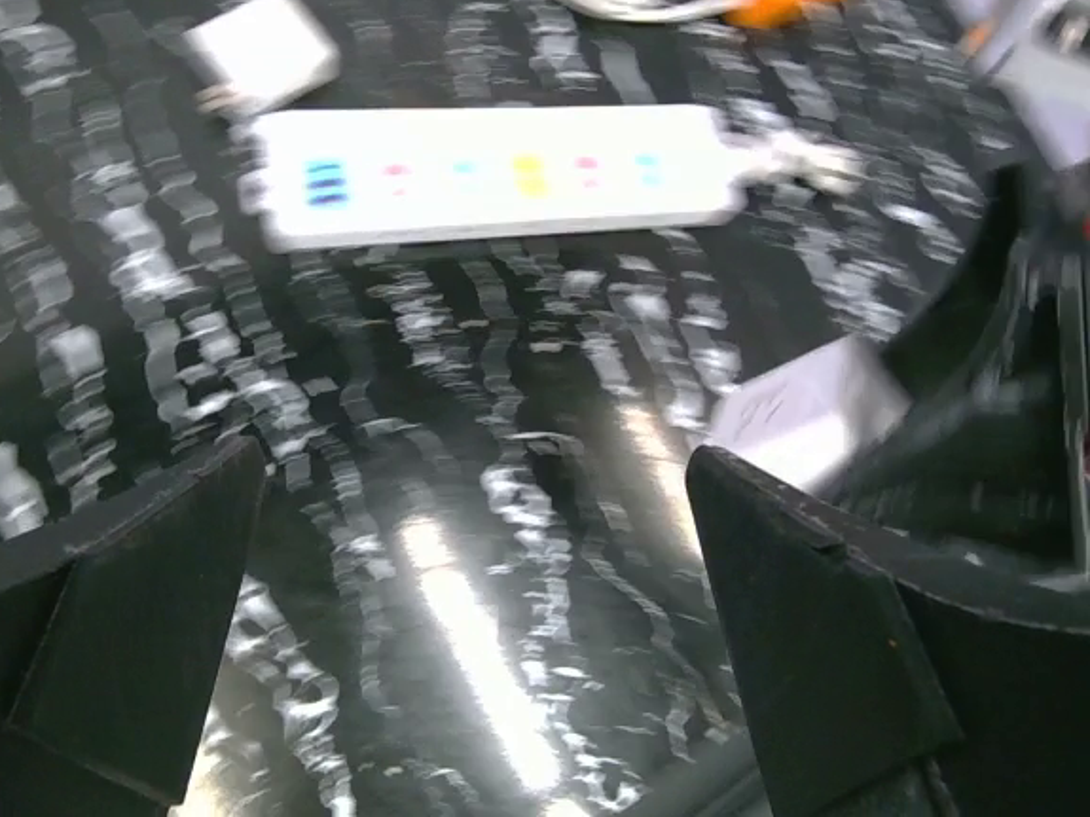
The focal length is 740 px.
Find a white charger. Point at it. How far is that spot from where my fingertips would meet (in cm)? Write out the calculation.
Where the fingertips would meet: pixel (476, 465), depth ≈ 14.9 cm
White charger: pixel (266, 54), depth ≈ 44.3 cm
Forward = object depth - fingertip depth = 44.3 - 14.9 = 29.4 cm
Right of the fingertips ≈ -13.1 cm
Down from the fingertips ≈ -20.9 cm
Distance = √(forward² + right² + down²) = √(29.4² + (-13.1)² + (-20.9)²) = 38.4 cm
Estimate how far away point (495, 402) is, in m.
0.456
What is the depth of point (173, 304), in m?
0.425
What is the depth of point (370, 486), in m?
0.426
